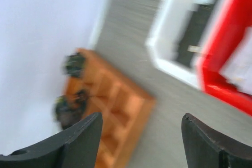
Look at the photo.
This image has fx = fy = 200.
Would you say the red bin at (226, 95) is left or right of the gripper?
A. left B. right
B.
How far is the white bin at (159, 38) from the end effector fingertips?
A. 5.6 in B. 9.9 in
B.
Along the gripper's pointing direction, how far is the fingertip plane from the red bin at (226, 95)?
A. 6.8 in B. 1.6 in C. 2.6 in D. 4.2 in
D.
How distant is the orange-brown tray at (114, 112) from the gripper fingertips?
A. 27.6 in B. 14.1 in
B.
What is the remaining forward travel for the fingers to reach the dark card at (196, 29)?
A. 6.7 in B. 4.6 in C. 14.1 in D. 9.7 in
D.
